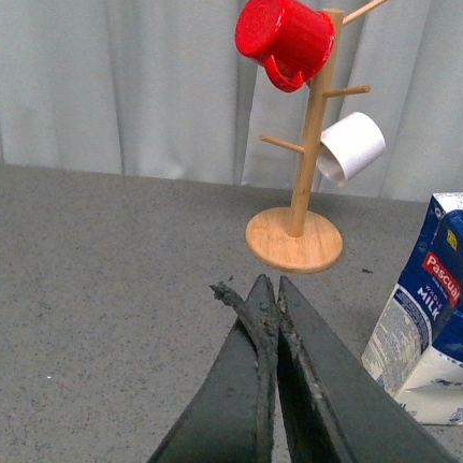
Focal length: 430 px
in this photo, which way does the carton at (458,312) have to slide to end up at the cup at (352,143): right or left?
Left.
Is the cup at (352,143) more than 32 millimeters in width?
Yes.
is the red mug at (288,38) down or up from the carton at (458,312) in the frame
Up.
